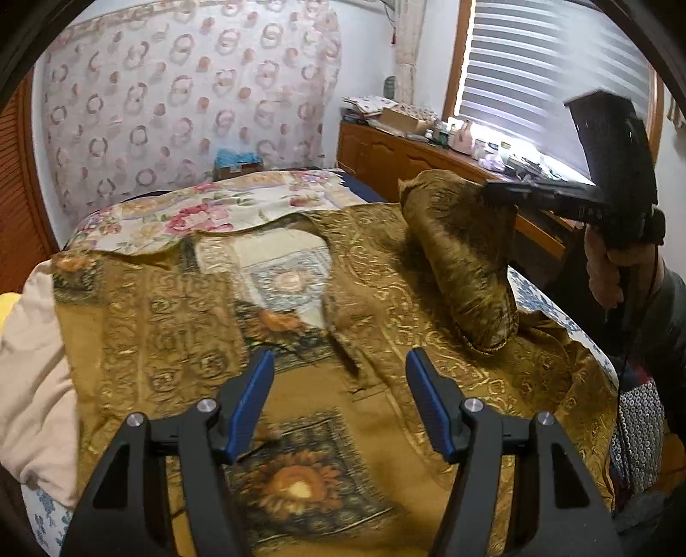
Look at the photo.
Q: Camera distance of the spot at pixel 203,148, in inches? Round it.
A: 59in.
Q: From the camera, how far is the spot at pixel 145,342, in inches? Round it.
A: 7in.
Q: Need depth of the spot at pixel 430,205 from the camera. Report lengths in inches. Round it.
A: 10in.
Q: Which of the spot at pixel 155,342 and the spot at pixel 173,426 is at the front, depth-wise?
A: The spot at pixel 173,426.
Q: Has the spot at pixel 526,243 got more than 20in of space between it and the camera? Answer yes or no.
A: Yes.
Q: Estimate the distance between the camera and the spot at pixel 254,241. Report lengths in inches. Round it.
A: 13in.
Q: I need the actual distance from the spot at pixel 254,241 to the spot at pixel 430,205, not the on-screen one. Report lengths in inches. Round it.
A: 8in.
